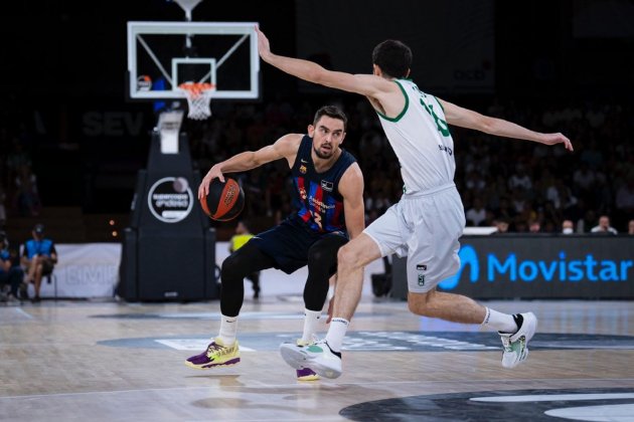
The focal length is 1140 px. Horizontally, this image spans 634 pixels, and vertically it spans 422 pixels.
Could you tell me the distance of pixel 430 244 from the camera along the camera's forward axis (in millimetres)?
7172

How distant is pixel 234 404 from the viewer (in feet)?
20.9

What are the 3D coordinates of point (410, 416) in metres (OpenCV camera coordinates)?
(0.47, 1.05, 5.80)

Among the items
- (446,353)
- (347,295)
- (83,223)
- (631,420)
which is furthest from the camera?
(83,223)

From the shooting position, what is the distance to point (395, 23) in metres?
27.3

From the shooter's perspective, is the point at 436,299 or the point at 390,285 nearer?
the point at 436,299

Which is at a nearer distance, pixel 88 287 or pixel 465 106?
pixel 88 287

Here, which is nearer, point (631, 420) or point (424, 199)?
point (631, 420)

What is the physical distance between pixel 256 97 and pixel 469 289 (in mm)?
5002

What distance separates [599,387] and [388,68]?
2.37 meters

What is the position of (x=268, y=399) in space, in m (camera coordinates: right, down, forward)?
(-0.28, 1.09, 6.56)

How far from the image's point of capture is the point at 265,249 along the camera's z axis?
8102 millimetres

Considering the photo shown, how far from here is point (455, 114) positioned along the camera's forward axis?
297 inches

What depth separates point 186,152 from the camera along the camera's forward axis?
1969 centimetres

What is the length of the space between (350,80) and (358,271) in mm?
1212

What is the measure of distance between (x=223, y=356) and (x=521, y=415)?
109 inches

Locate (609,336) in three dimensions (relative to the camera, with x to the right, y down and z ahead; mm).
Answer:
(2918, 1251, 11391)

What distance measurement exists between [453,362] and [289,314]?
7.04 metres

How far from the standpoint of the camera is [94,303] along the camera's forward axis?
19.2 meters

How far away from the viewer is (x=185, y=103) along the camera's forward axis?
1875 centimetres

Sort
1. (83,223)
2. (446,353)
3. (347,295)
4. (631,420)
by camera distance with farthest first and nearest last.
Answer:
(83,223), (446,353), (347,295), (631,420)

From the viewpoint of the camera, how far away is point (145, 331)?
40.7 feet

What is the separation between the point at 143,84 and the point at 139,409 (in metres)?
12.7
